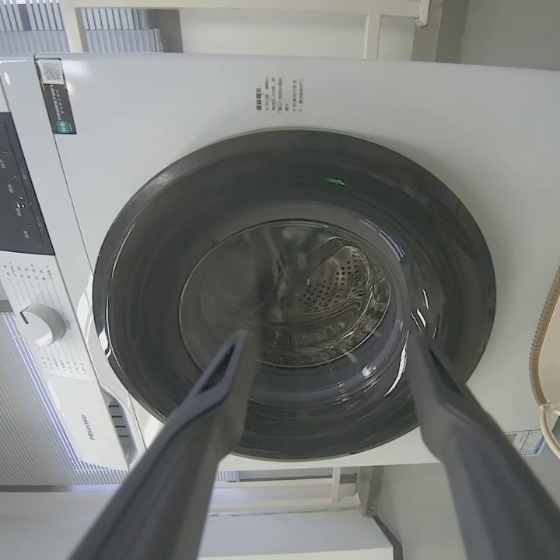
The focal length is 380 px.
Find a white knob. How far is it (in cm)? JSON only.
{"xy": [45, 323], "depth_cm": 44.0}
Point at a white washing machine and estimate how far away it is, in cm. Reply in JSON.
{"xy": [308, 199], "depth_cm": 36.6}
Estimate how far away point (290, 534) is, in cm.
161.4
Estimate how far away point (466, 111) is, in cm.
36.9
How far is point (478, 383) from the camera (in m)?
0.546
